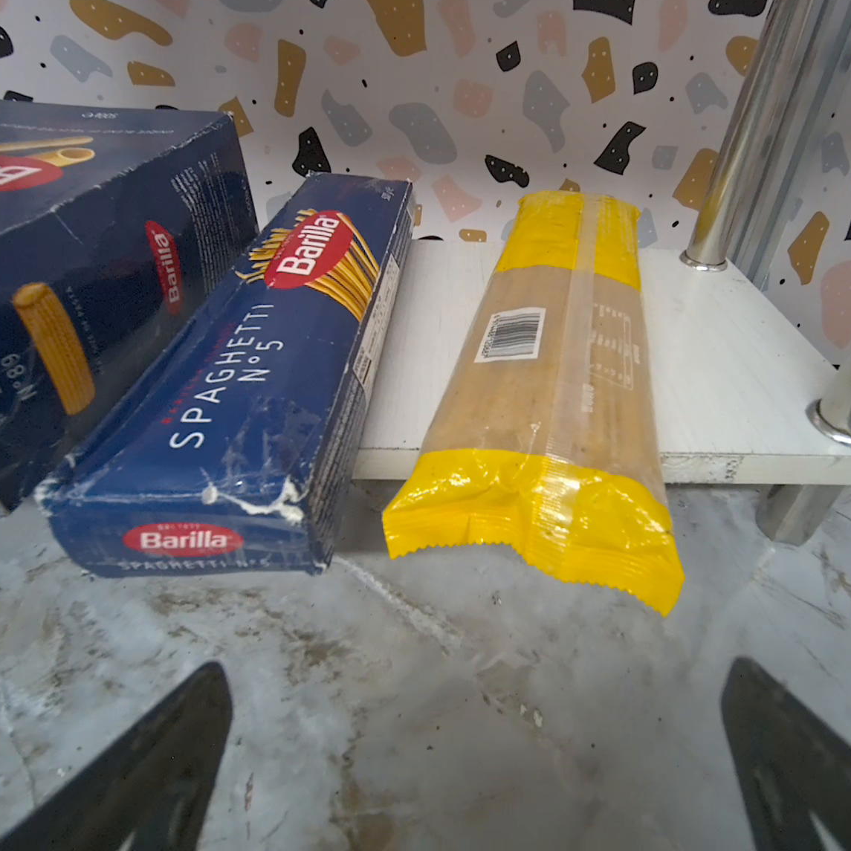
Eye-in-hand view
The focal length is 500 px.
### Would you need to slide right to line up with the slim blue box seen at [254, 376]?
No.

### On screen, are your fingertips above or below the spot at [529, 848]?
Above.

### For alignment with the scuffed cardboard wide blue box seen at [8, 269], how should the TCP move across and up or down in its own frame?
Left: 142 mm; up: 54 mm.

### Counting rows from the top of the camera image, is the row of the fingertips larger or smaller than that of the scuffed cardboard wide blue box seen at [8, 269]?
Larger.

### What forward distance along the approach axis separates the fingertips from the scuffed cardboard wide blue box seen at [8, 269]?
87 mm.

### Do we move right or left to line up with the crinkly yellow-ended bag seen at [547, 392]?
Right.

